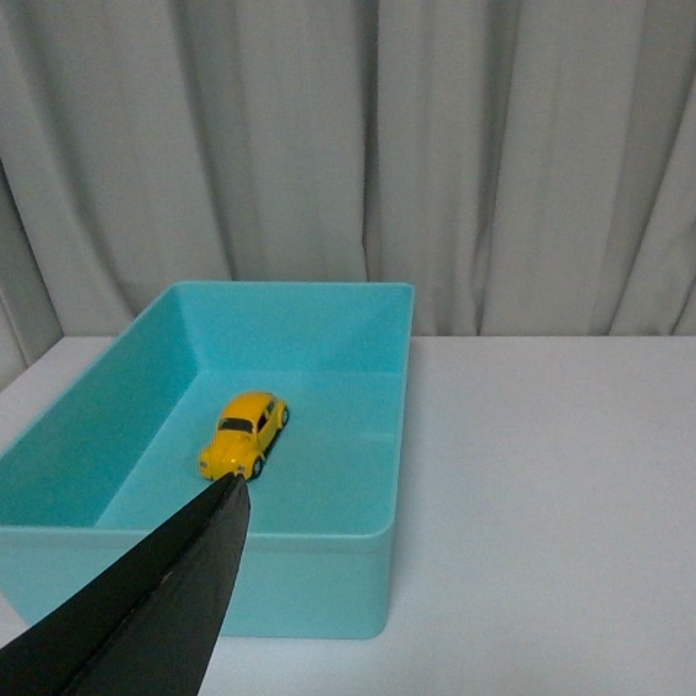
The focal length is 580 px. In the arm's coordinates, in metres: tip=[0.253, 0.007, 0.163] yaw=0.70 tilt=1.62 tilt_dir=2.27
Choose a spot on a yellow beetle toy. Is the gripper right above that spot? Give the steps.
Yellow beetle toy: pixel (244, 432)
Spot straight below the gripper: below the picture
Error right in the picture ~ -0.139 m
Error up in the picture ~ 0.286 m
Picture right, in the arm's axes = (cos(yaw), sin(yaw)) = (cos(0.70), sin(0.70)) = (0.765, 0.644)
Picture up, in the arm's axes = (-sin(yaw), cos(yaw)) = (-0.644, 0.765)
Move = error right * picture right + error up * picture up = -0.139 * (0.765, 0.644) + 0.286 * (-0.644, 0.765) = (-0.291, 0.129) m
New position = tip + move = (0.253, 0.007) + (-0.291, 0.129) = (-0.038, 0.136) m
Distance to move = sqrt((-0.291)**2 + 0.129**2) = 0.318 m
Lined up (within 0.02 m)? 0.318 >= 0.02, so no
